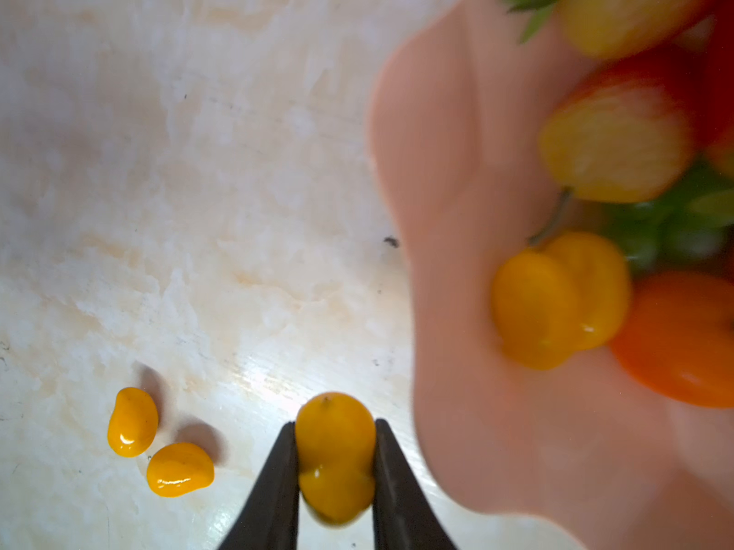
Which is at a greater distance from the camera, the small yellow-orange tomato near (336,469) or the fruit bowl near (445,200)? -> The fruit bowl.
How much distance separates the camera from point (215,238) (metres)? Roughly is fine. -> 0.17 metres.
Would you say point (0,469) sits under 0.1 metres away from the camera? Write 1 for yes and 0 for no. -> 0
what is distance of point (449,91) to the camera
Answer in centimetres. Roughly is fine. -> 10 centimetres.
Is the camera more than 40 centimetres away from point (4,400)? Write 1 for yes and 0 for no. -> 0
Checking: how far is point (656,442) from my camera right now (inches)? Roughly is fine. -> 5 inches.
